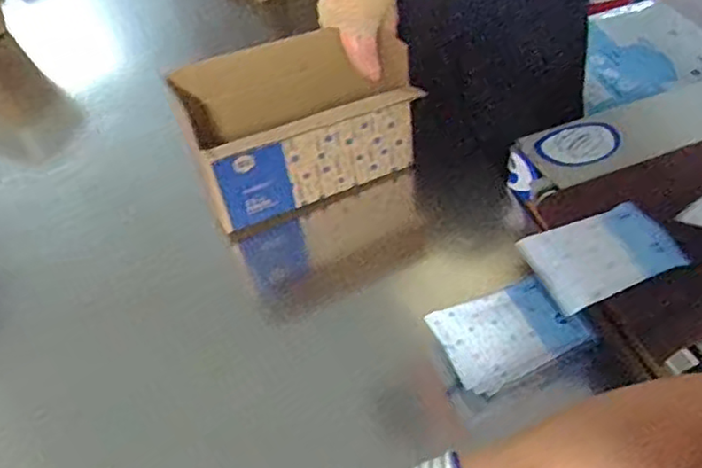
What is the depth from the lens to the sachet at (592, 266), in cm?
60.6
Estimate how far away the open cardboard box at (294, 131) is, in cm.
75.5
